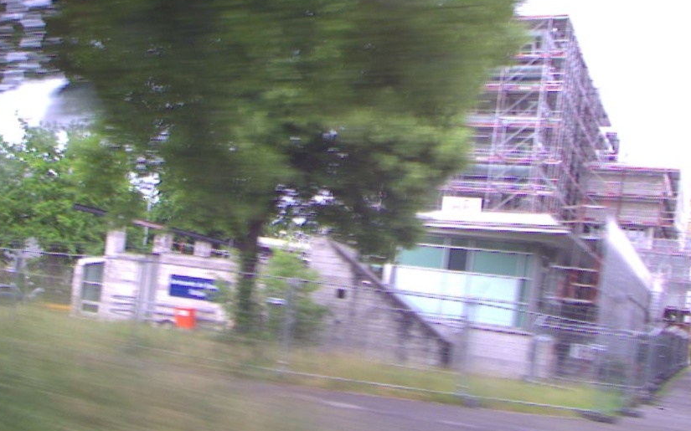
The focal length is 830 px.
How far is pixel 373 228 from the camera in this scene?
19763 mm

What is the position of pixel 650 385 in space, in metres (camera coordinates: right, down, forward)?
(10.66, 5.76, 29.10)

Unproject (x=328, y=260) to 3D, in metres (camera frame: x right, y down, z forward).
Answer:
(-0.61, 1.53, 28.52)

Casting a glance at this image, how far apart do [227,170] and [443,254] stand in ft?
78.5

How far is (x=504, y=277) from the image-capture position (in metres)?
29.1

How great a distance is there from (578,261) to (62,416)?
99.6ft

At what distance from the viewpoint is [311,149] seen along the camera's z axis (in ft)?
57.6

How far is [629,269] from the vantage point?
117 ft

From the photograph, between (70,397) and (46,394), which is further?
(70,397)

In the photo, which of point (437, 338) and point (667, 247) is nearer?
point (437, 338)

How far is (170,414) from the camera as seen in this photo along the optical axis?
482cm

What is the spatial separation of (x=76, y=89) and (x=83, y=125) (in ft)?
0.90

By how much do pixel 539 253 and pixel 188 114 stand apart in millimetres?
23790

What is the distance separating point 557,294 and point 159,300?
1466cm

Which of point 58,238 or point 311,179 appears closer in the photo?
point 311,179

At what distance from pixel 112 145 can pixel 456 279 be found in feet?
53.5

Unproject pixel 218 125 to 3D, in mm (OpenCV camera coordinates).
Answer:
(-1016, -680, 6618)

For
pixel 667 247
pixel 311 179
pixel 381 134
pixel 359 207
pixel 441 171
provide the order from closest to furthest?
pixel 381 134, pixel 441 171, pixel 311 179, pixel 359 207, pixel 667 247

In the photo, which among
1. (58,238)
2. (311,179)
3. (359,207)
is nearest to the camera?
(311,179)

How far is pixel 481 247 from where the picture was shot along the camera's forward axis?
99.5ft

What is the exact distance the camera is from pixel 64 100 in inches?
260

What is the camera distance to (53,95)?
21.6 ft

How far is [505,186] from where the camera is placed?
5305 cm
